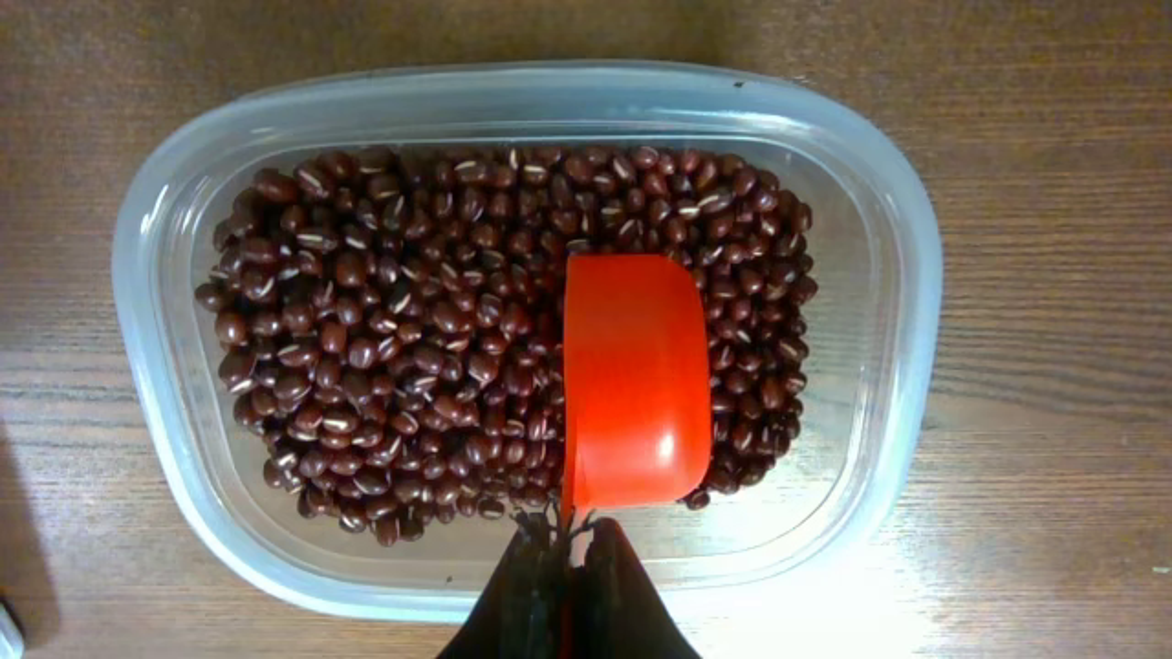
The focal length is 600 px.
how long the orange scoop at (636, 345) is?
5.1 centimetres
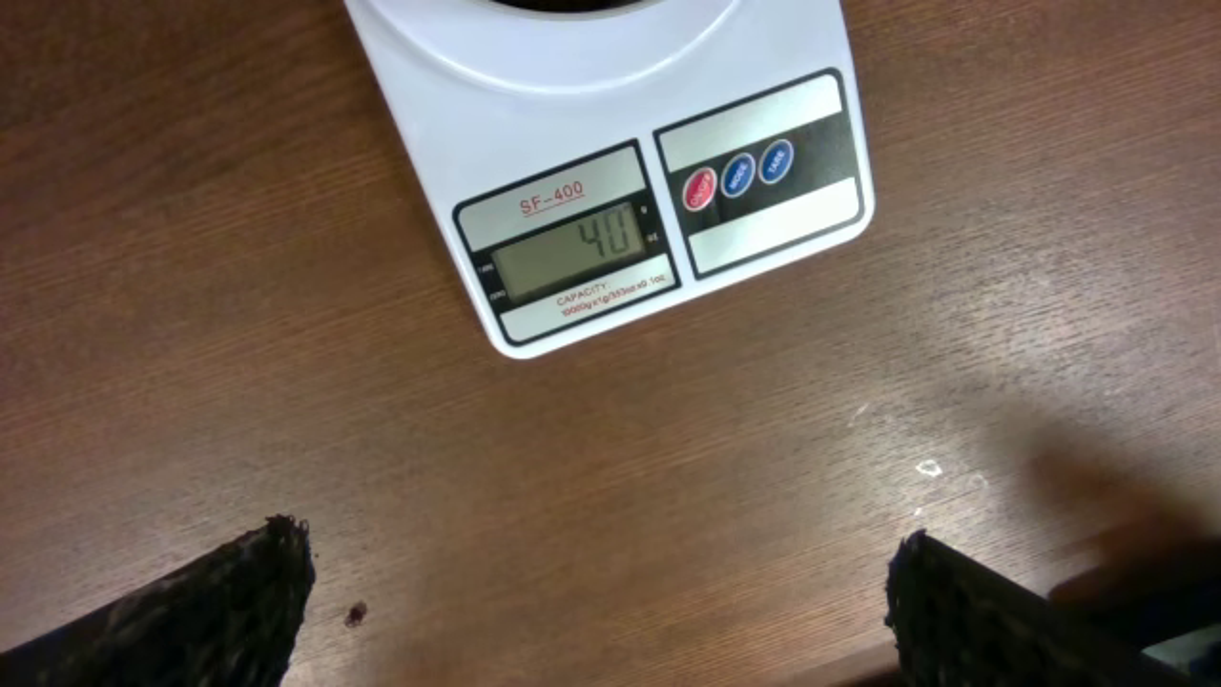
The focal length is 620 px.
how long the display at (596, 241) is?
5.2 centimetres
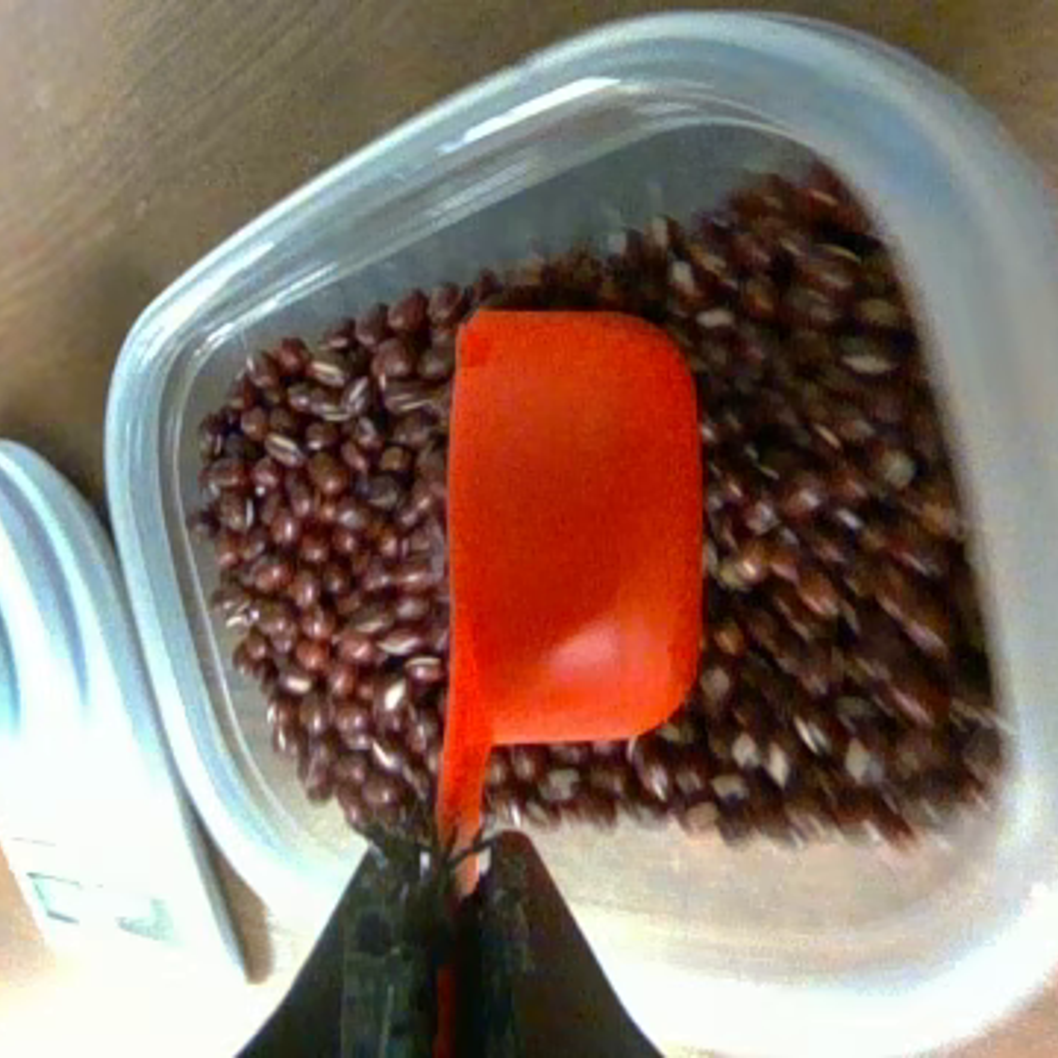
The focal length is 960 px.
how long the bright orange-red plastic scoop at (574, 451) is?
5.7 centimetres
